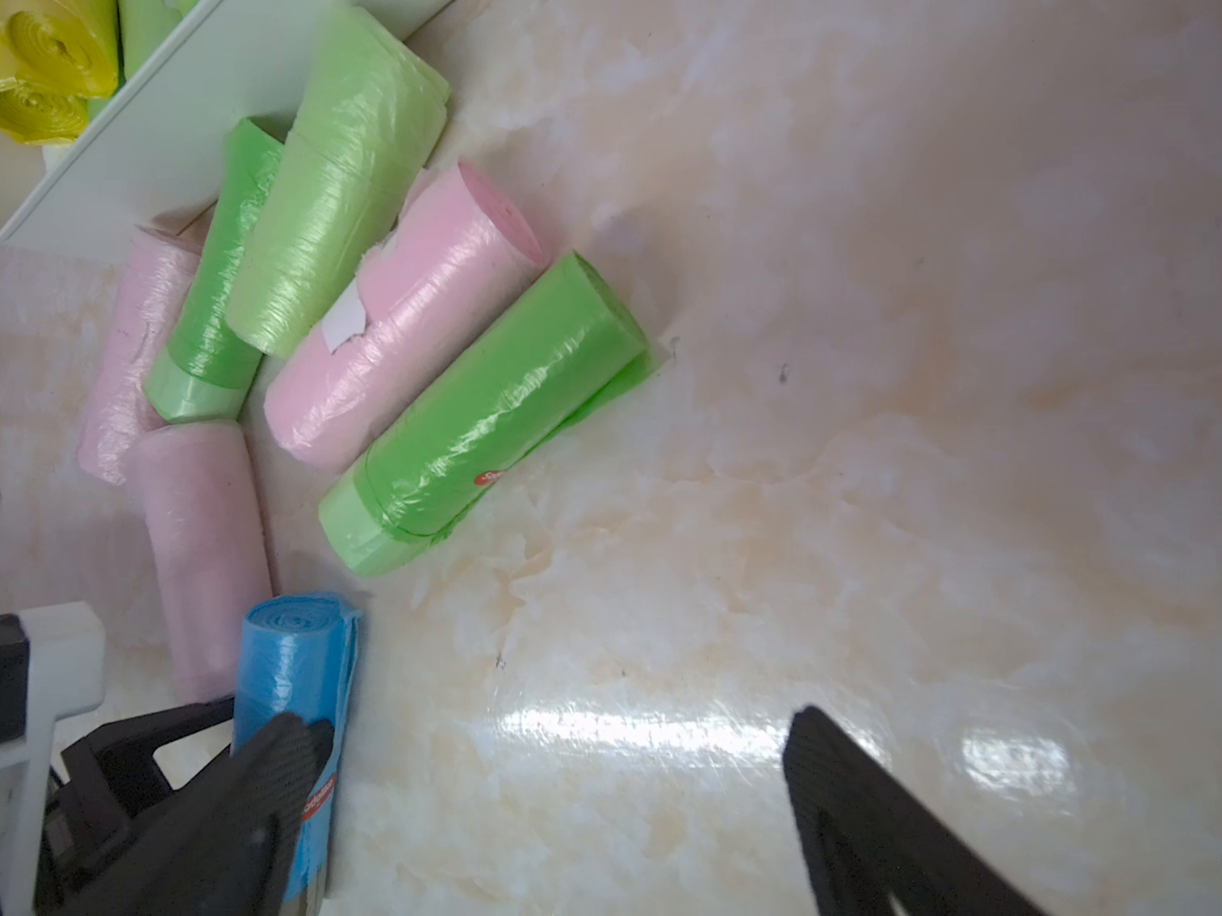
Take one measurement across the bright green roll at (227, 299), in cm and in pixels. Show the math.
Real size ≈ 14.1 cm
Edge pixels: (187, 421), (279, 141)
Size in the image = √((279 − 187)² + (421 − 141)²) = 295 px
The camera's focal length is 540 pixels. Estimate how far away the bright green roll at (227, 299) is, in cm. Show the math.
Depth = focal length × real size ÷ size in the image = 540 × 14.1 ÷ 295 = 25.8 cm
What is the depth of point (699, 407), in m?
0.20
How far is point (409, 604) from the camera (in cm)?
26.0
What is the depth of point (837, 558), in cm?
17.8
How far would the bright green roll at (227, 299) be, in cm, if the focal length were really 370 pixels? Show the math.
Depth = focal length × real size ÷ size in the image = 370 × 14.1 ÷ 295 = 17.7 cm
